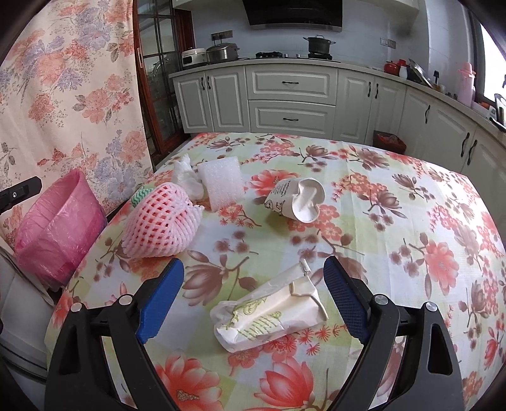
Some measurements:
How broad is the crushed printed paper cup at (x=296, y=199)? Roughly 5.9 centimeters
How far off is the crushed printed paper cup at (x=296, y=199) from whoever took this picture? Roughly 20.7 centimeters
